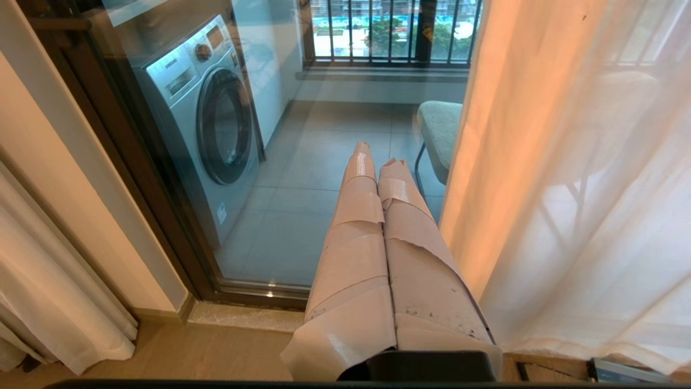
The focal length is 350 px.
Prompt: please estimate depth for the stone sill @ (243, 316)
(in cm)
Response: 125.5 cm.

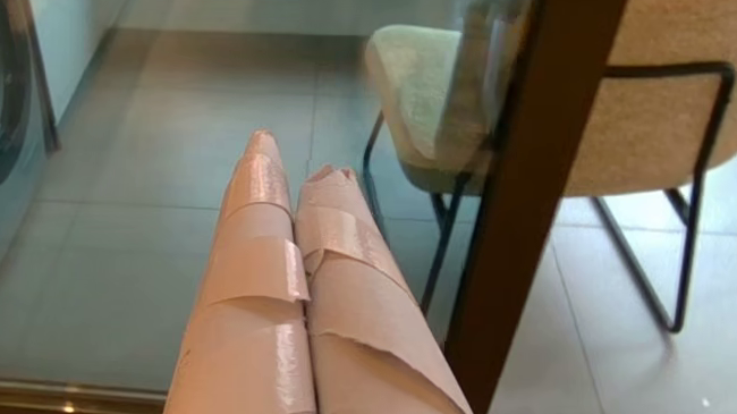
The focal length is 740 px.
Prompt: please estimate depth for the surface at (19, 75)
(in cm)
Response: 85.1 cm.

